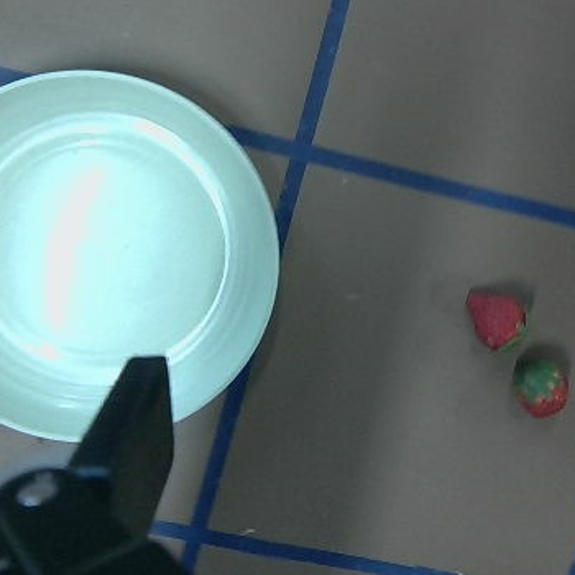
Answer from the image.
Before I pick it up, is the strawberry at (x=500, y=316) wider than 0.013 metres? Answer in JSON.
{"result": true}
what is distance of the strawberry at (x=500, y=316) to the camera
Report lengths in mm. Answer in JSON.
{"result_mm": 429}
